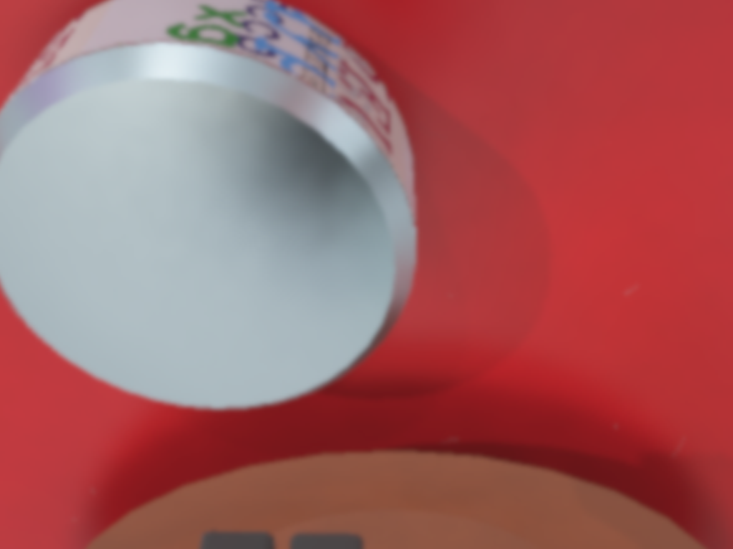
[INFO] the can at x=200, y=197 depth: 15 centimetres
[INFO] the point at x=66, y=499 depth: 26 centimetres
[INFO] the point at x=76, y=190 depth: 15 centimetres
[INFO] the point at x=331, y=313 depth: 17 centimetres
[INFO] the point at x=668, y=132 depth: 18 centimetres
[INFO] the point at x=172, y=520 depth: 24 centimetres
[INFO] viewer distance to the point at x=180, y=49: 14 centimetres
